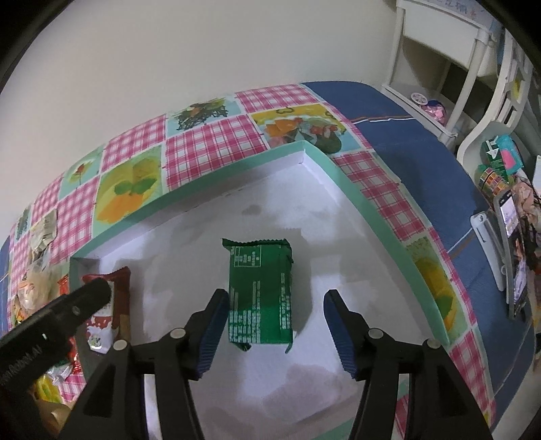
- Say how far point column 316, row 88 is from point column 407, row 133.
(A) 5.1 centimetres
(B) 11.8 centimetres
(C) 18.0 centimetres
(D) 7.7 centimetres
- (C) 18.0 centimetres
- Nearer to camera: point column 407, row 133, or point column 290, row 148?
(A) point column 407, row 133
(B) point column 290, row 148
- (B) point column 290, row 148
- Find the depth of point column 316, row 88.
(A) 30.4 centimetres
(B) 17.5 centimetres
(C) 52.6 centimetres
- (A) 30.4 centimetres
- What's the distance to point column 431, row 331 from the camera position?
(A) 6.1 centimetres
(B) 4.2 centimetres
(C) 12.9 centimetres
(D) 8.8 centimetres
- (C) 12.9 centimetres
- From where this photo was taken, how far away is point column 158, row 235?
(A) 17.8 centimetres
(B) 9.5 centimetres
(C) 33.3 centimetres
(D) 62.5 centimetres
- (A) 17.8 centimetres
